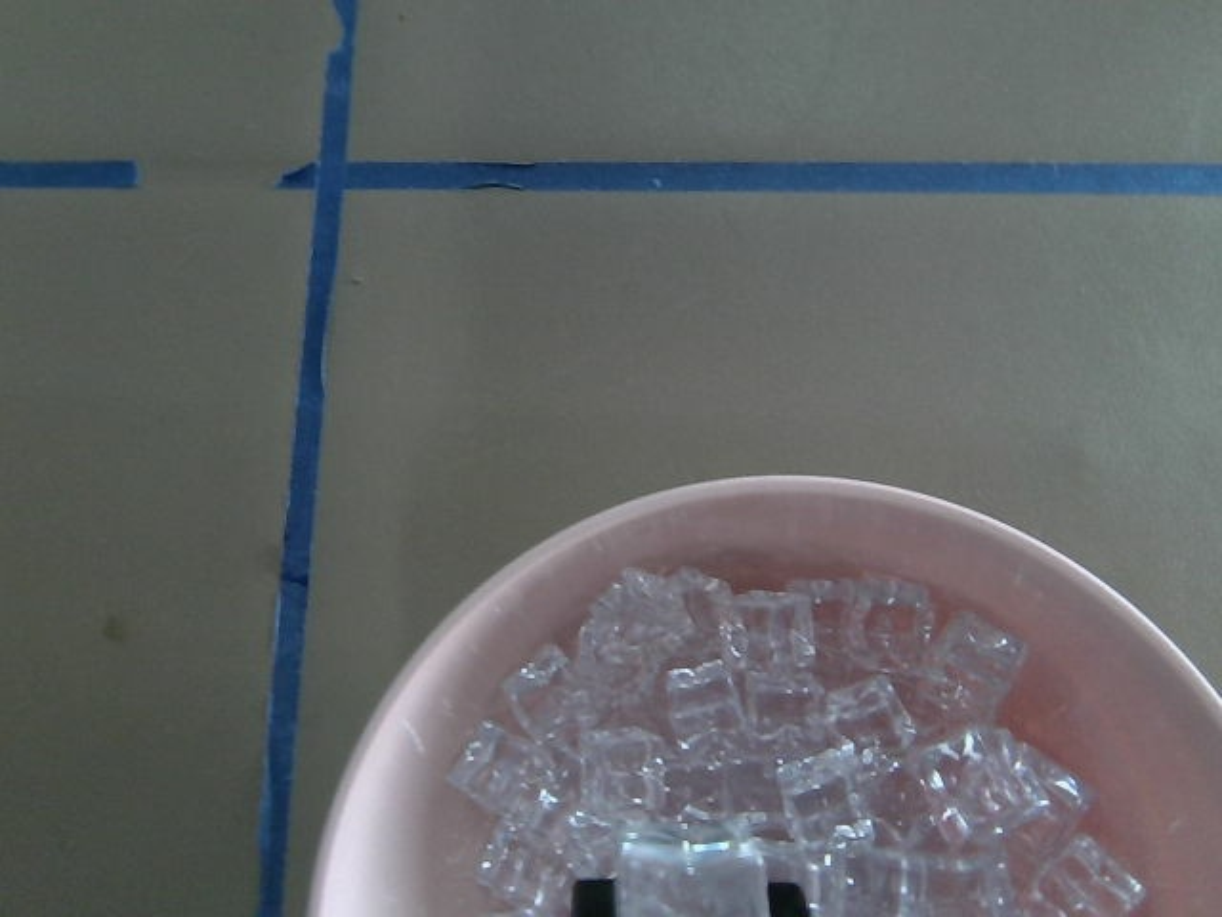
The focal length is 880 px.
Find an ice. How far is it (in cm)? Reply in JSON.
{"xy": [770, 625], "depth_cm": 23.6}
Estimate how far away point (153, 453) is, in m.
0.306
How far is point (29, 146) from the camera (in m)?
0.324
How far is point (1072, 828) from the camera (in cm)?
22.0
